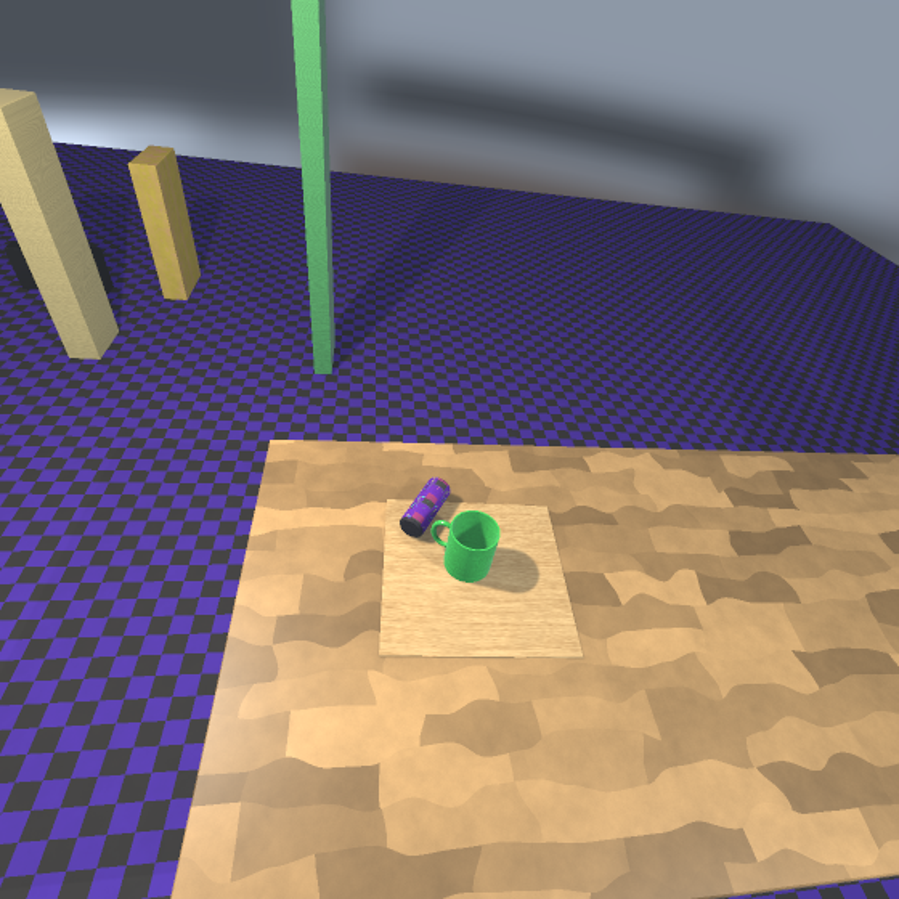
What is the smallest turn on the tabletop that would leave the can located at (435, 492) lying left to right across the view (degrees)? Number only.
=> 65
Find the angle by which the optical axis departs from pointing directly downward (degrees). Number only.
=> 47
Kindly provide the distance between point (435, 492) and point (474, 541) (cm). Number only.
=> 13
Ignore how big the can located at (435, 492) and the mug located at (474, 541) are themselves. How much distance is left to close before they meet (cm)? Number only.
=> 2
